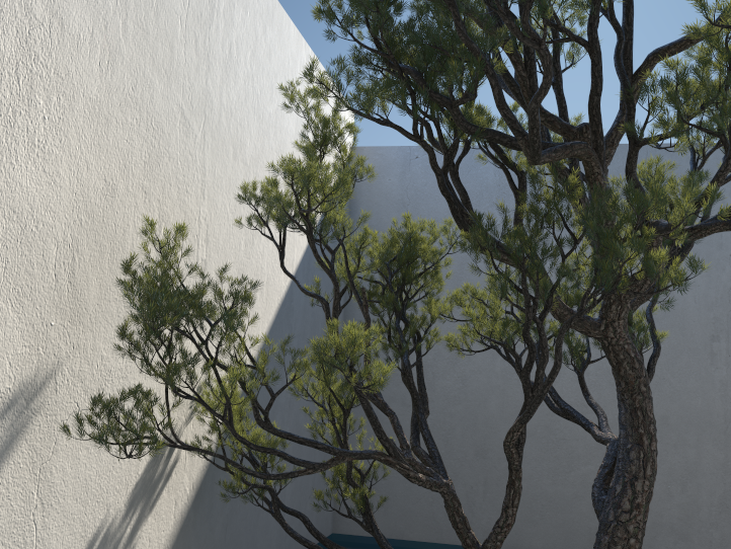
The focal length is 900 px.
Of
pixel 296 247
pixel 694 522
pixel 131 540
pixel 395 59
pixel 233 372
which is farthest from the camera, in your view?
pixel 694 522

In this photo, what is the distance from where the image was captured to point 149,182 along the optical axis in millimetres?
3218

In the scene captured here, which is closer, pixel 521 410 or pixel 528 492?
pixel 521 410

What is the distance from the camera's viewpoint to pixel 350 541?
6156 millimetres

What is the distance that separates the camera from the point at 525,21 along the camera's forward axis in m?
2.22

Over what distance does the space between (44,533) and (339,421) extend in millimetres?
1280

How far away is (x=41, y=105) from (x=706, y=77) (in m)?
1.85

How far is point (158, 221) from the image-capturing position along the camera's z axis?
3296 mm

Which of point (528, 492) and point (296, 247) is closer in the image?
point (296, 247)

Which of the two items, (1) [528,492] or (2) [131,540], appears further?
(1) [528,492]

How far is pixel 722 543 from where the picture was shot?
5.70 m

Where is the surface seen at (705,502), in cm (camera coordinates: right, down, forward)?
(218, 147, 575)

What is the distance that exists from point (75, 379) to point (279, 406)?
2.23 meters

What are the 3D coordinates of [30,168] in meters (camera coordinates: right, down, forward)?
(-0.93, -0.29, 2.48)

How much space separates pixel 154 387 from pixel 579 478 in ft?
11.7

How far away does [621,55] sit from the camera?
2.78m

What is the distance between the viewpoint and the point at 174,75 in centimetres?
343

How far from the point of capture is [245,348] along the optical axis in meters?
2.80

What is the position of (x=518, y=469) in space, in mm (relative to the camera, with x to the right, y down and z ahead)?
(523, 666, 3040)

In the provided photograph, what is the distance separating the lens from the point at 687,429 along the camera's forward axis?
5.83m

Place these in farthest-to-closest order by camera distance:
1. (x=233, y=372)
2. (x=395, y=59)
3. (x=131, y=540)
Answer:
1. (x=131, y=540)
2. (x=395, y=59)
3. (x=233, y=372)

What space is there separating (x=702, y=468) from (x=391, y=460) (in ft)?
11.7

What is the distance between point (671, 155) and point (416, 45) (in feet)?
13.1
